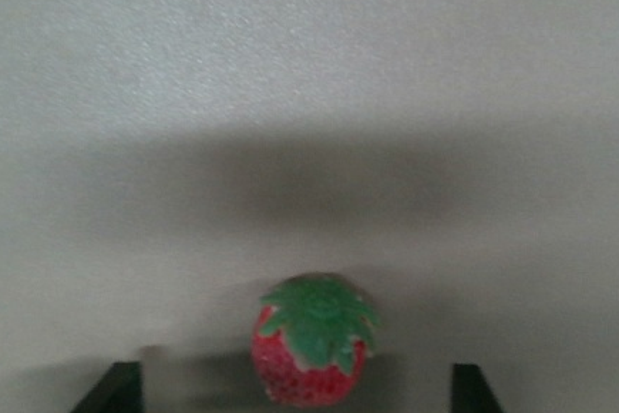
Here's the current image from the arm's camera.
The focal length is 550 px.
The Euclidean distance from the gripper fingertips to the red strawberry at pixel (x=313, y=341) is 0.03 meters.
